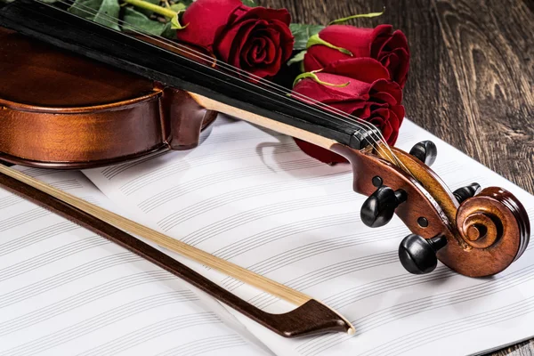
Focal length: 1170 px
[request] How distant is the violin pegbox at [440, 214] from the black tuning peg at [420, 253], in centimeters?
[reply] 2.5 cm.
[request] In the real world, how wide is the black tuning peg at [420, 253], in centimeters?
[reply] 2.2 cm.
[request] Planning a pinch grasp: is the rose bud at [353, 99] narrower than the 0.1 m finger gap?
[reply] Yep.
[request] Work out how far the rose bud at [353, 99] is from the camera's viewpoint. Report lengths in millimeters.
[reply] 695 mm.
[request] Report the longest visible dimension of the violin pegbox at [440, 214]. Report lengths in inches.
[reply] 4.5 in.
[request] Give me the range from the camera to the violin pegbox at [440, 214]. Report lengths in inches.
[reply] 24.5 in.
